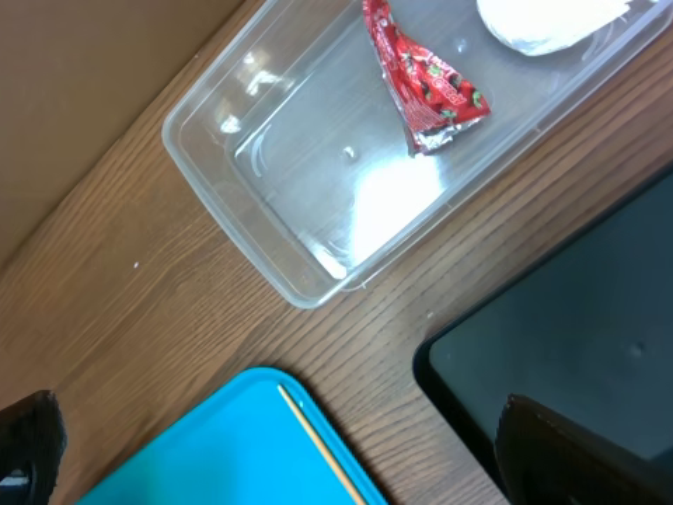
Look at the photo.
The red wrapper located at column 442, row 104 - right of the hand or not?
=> yes
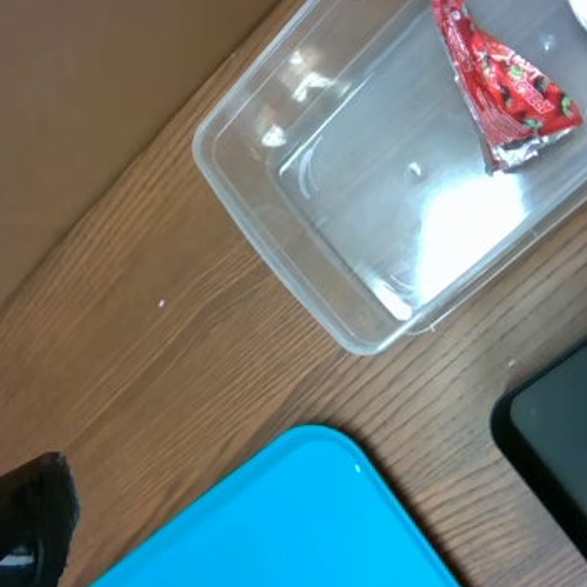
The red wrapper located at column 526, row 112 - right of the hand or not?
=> yes
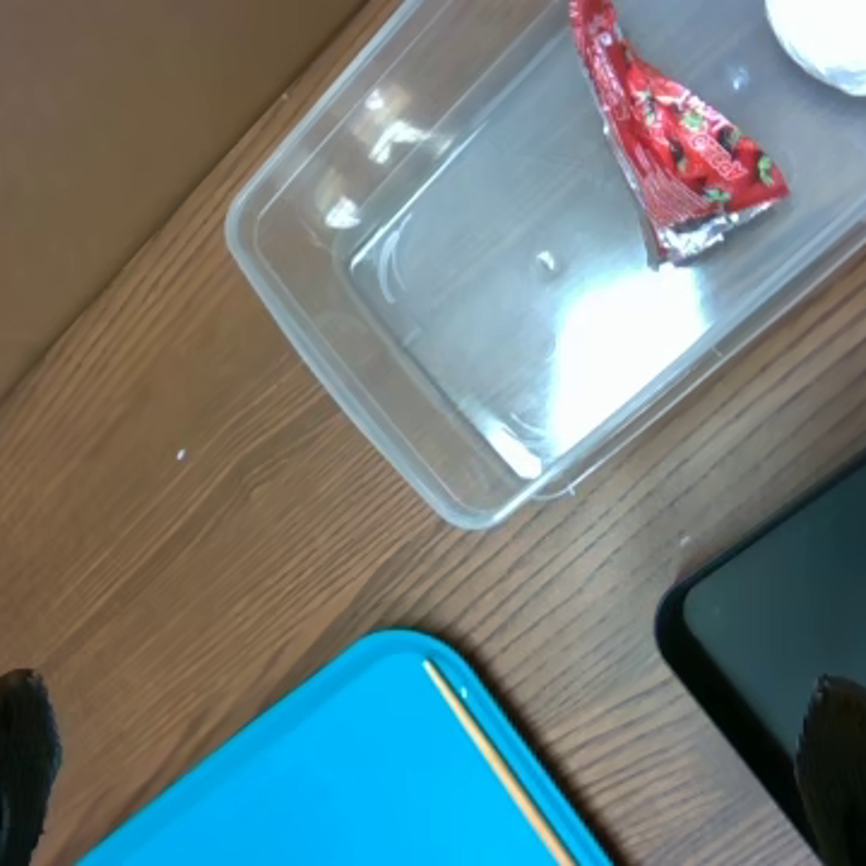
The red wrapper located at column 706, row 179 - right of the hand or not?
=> yes
